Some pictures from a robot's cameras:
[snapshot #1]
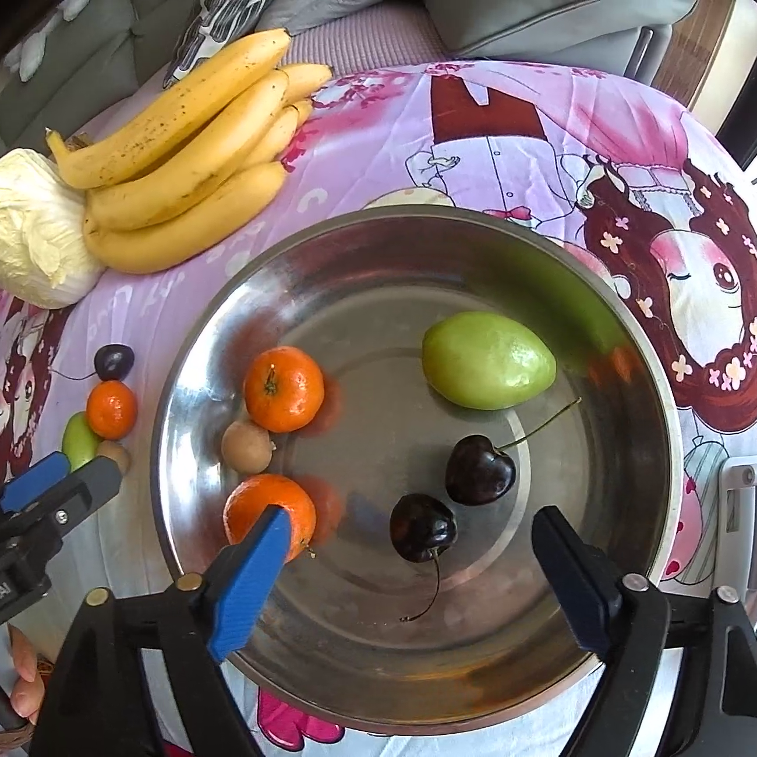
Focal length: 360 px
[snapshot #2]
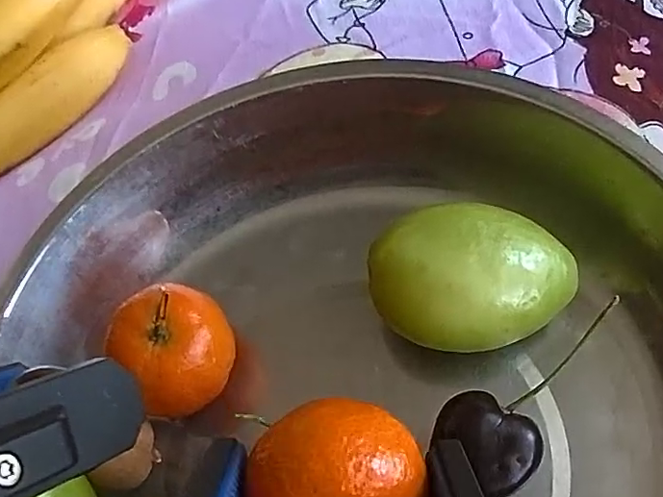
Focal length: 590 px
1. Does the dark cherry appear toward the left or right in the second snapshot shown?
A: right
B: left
A
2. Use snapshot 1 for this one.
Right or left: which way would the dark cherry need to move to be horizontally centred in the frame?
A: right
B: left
A
